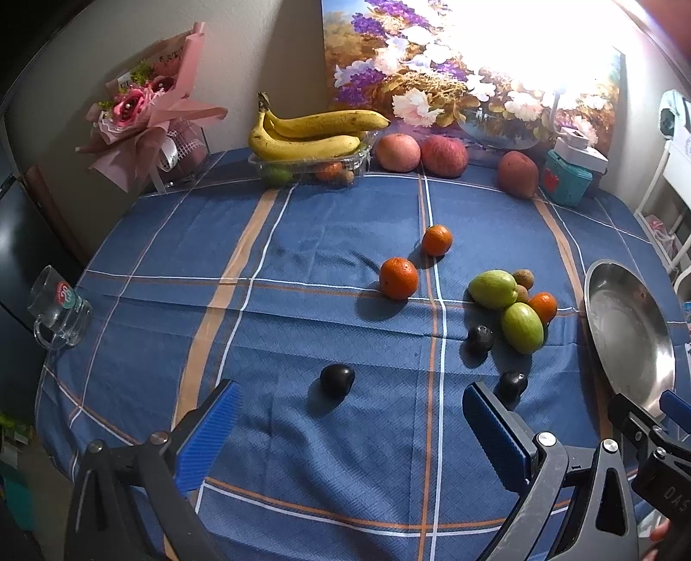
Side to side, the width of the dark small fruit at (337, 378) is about 1.0 in.
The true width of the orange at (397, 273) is 1.4 in.
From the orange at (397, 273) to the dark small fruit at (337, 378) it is 4.2 in.
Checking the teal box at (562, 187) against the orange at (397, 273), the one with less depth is the orange.
